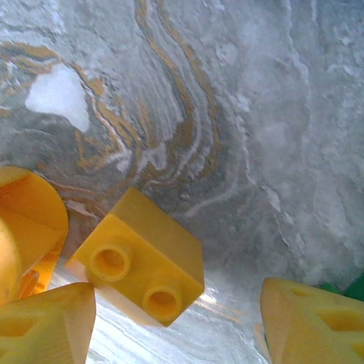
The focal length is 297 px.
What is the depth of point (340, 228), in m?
0.099
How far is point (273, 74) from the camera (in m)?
0.090
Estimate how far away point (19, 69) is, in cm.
9.3
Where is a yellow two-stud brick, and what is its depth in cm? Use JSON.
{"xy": [137, 256], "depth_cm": 7.7}
